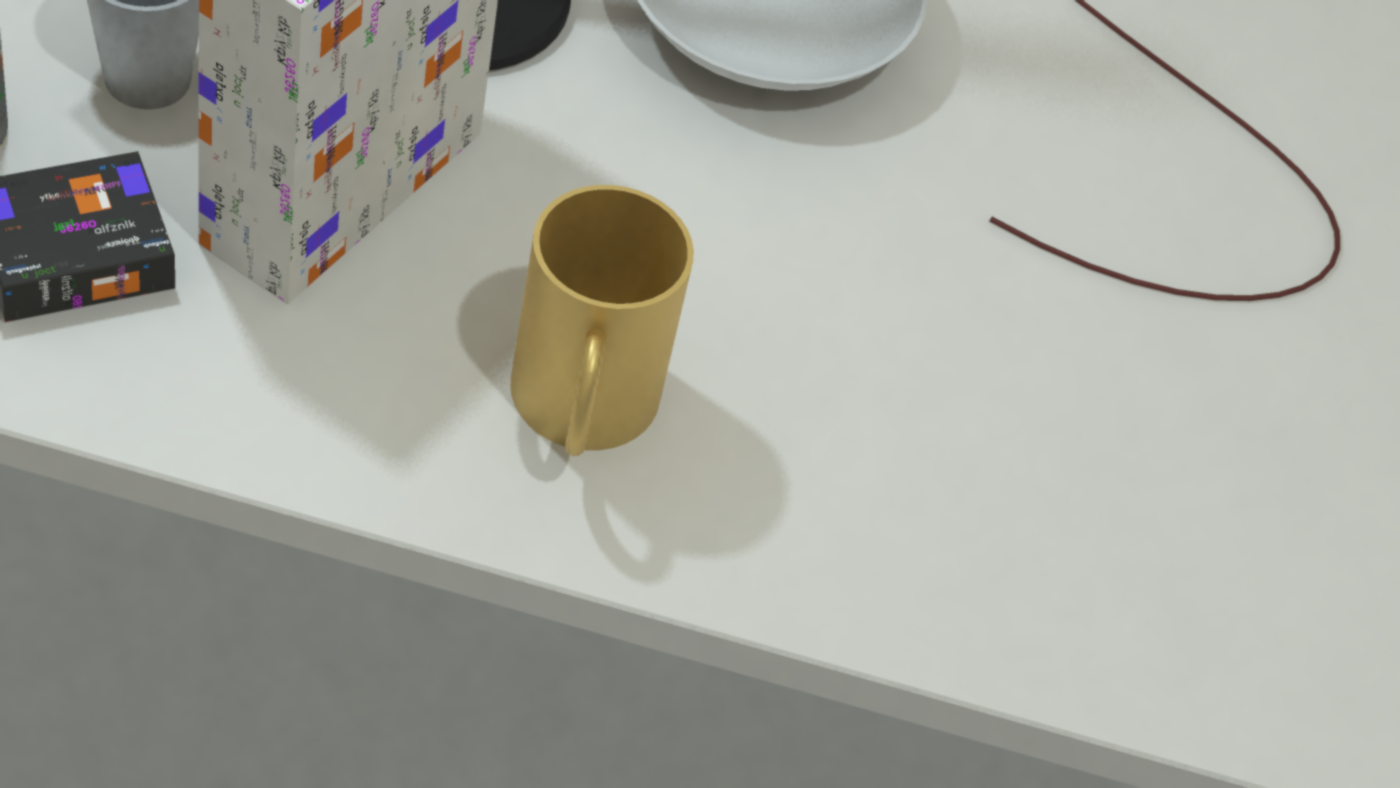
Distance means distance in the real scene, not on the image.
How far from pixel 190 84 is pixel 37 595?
813 millimetres

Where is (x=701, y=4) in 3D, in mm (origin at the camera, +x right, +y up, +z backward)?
(1, 227, -1511)

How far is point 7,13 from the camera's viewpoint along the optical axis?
1.43m

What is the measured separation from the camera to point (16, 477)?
7.143 feet

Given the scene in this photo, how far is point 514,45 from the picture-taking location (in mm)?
1454

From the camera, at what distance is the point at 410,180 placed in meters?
1.38

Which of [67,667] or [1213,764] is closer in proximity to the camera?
[1213,764]

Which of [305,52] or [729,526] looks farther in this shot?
[729,526]

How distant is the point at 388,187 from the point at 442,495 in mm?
183

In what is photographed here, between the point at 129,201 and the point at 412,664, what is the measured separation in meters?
0.87

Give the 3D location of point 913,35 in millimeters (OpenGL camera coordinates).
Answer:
(121, 203, -1468)

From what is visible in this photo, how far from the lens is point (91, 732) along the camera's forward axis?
2.04m

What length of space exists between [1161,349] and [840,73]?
243mm

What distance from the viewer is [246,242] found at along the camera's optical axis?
1322 millimetres

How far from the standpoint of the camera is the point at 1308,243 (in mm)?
1476

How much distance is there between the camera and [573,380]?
4.154 ft

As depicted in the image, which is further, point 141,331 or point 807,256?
point 807,256
